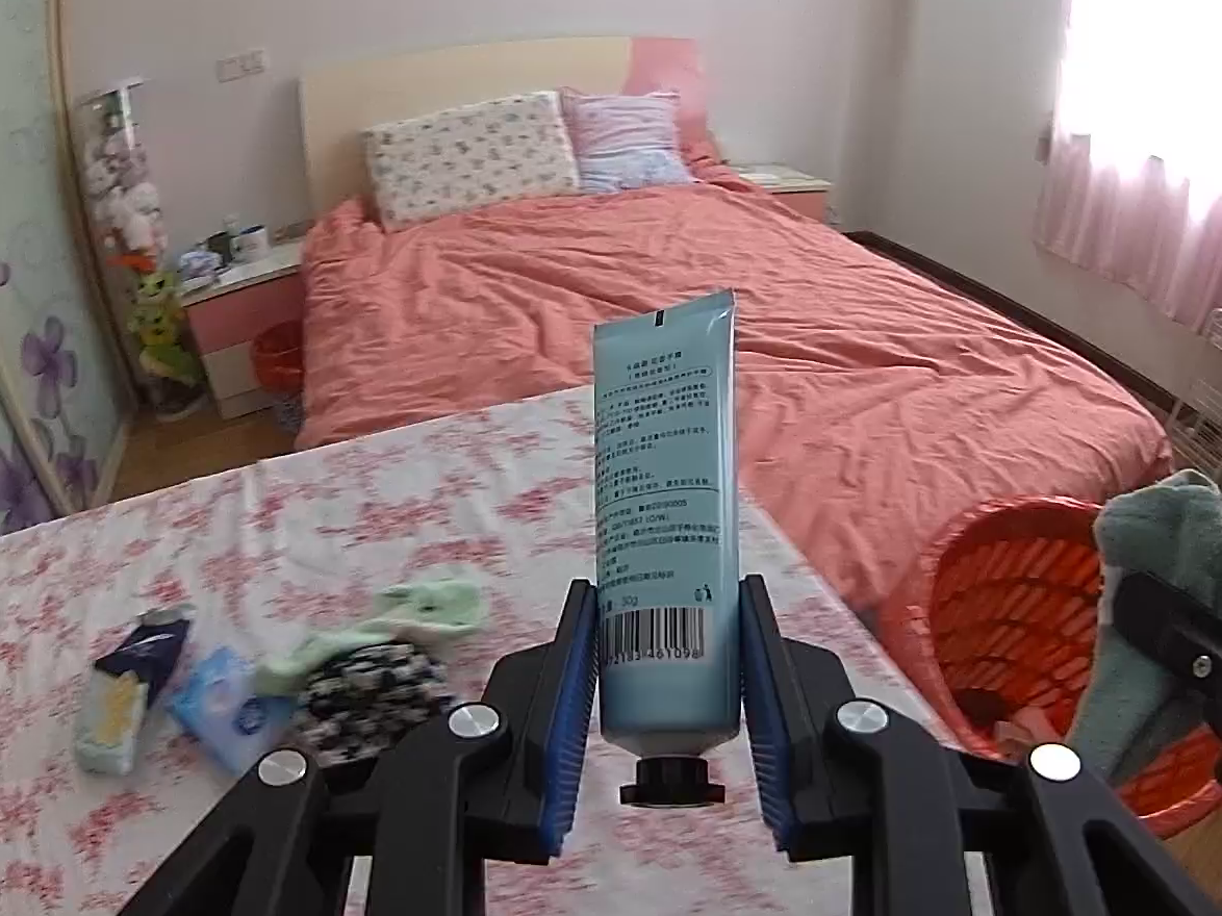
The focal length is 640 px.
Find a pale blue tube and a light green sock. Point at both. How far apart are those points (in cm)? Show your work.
Pale blue tube: pixel (665, 522), depth: about 11.7 cm
Light green sock: pixel (408, 620), depth: about 28.6 cm
Gap across the image: about 14.5 cm
Depth gap = 28.6 - 11.7 = 16.9 cm
Total distance = sqrt(gap across the image^2 + depth gap^2) = sqrt(14.5^2 + 16.9^2) = 22.3 cm
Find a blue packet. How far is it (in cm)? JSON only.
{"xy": [226, 698], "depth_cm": 24.7}
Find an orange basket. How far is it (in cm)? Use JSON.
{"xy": [1007, 584], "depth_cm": 46.4}
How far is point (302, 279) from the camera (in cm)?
165.2
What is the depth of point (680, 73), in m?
2.212
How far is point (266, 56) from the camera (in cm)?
153.4
